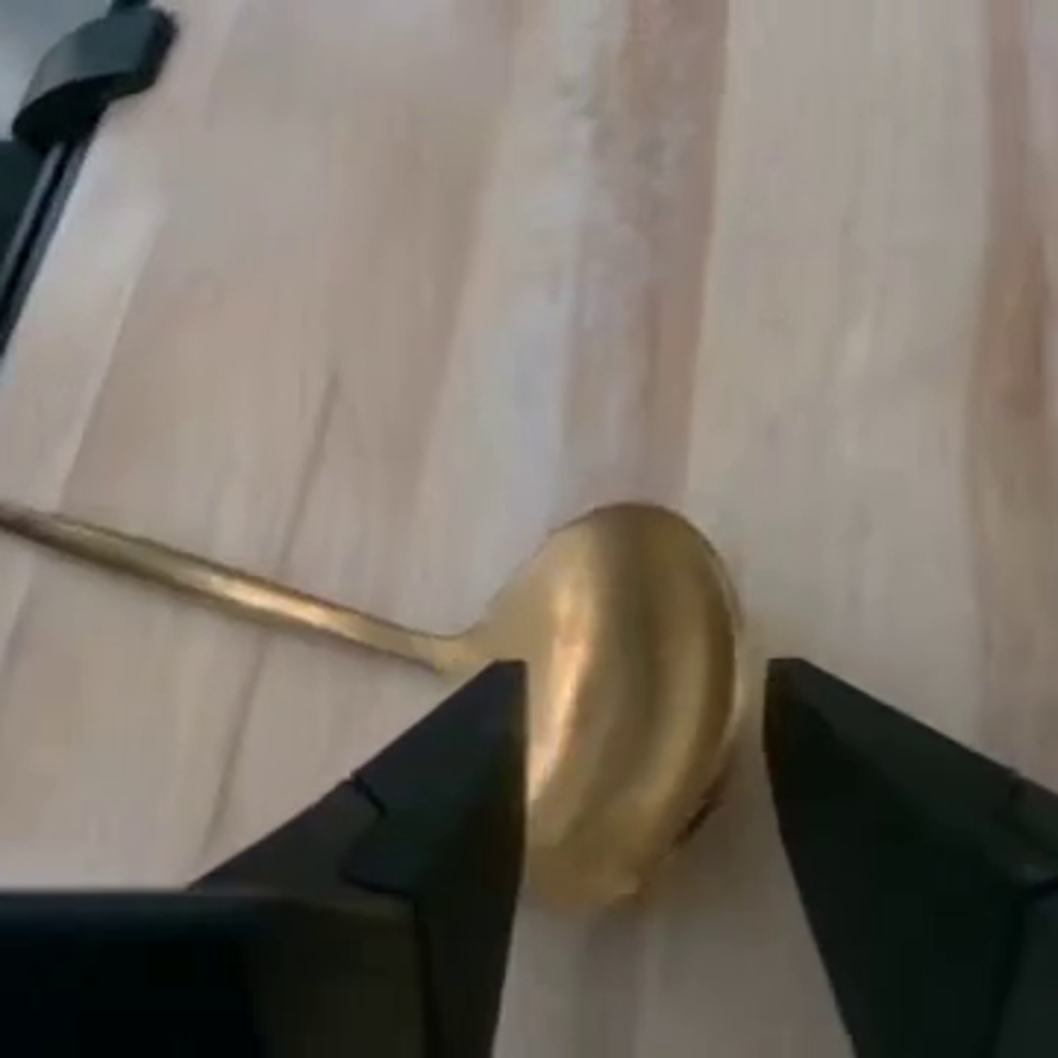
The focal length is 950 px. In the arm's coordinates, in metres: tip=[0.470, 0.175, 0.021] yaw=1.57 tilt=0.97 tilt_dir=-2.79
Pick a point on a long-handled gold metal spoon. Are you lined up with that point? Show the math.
Long-handled gold metal spoon: pixel (609, 700)
Going straight down, the gripper lands at: (643, 696)
Error right in the image: about -0.003 m
Error up in the image: about -0.001 m
Image right, in the arm's axes = (cos(yaw), sin(yaw)) = (cos(1.57), sin(1.57)) = (0.001, 1.000)
Image up, in the arm's axes = (-sin(yaw), cos(yaw)) = (-1.000, 0.001)
Move = error right * image right + error up * image up = -0.003 * (0.001, 1.000) + (-0.001) * (-1.000, 0.001) = (0.001, -0.003) m
Goal = tip + move = (0.470, 0.175) + (0.001, -0.003) = (0.471, 0.172) m
Length of the move = sqrt(0.001^2 + (-0.003)^2) = 0.003 m
Lined up (within 0.02 m)? 0.003 < 0.02, so yes
